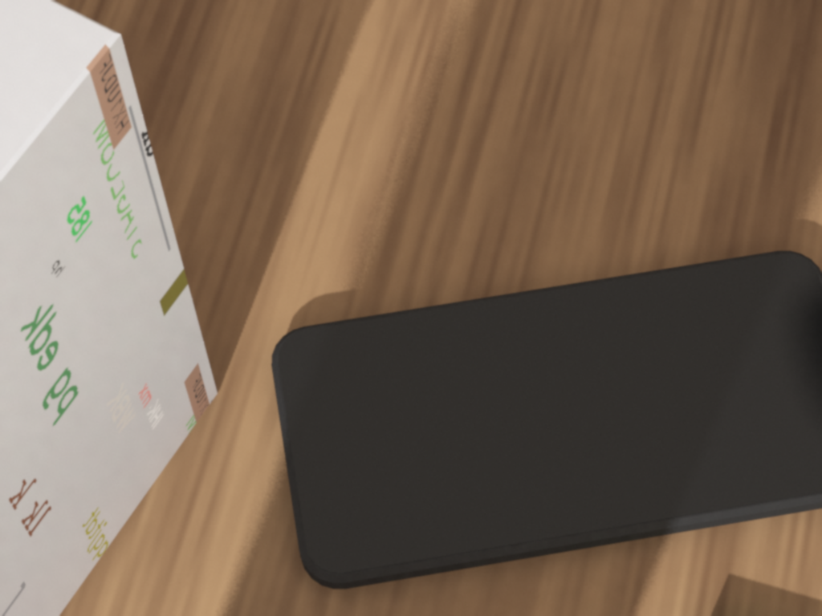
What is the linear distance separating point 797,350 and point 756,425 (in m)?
0.025

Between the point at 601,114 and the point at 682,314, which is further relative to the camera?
the point at 601,114

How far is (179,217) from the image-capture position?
0.514 meters

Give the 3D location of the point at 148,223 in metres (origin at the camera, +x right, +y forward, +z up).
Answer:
(-0.057, 0.395, 0.019)

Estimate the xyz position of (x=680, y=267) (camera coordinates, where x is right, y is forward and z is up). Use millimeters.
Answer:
(74, 496, 11)

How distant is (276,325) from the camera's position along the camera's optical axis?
19.60 inches

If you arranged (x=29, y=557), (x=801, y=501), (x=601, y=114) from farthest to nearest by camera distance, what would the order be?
(x=601, y=114), (x=801, y=501), (x=29, y=557)

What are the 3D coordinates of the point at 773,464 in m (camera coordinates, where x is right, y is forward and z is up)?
(0.094, 0.468, -0.040)

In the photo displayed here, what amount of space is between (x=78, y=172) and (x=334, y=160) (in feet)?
0.571

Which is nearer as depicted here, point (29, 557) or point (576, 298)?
point (29, 557)

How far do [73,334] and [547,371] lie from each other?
0.471ft

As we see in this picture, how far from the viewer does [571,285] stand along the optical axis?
0.494m

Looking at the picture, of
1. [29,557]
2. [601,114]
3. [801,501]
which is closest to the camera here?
[29,557]

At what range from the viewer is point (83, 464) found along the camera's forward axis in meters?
0.427

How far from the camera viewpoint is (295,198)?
51.7cm

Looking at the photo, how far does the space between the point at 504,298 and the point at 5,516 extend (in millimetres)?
154

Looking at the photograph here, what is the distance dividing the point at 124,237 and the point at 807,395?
0.192 meters

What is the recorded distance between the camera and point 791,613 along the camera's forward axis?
18.01 inches

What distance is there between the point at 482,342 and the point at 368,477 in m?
0.049

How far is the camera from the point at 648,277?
49.3cm

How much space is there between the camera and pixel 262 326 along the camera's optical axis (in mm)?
498

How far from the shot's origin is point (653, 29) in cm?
54.2
